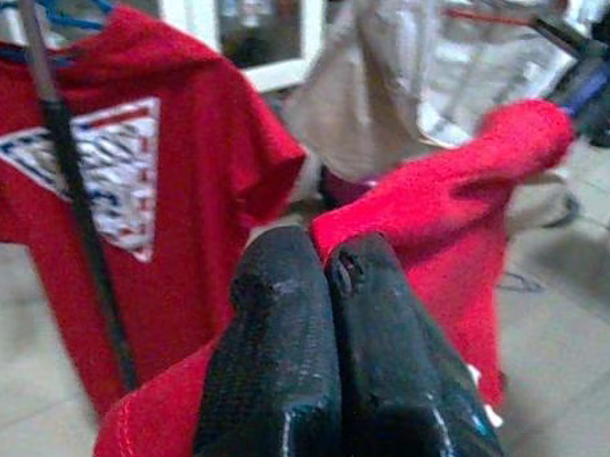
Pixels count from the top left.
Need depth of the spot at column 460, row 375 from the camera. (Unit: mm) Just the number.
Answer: 65
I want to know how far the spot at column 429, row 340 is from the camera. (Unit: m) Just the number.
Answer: 0.068
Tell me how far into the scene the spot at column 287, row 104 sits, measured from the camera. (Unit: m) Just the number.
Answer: 1.055
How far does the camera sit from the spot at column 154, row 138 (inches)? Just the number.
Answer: 23.3
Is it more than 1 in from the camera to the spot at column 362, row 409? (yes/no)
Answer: yes
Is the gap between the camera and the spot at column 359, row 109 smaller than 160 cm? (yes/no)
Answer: yes
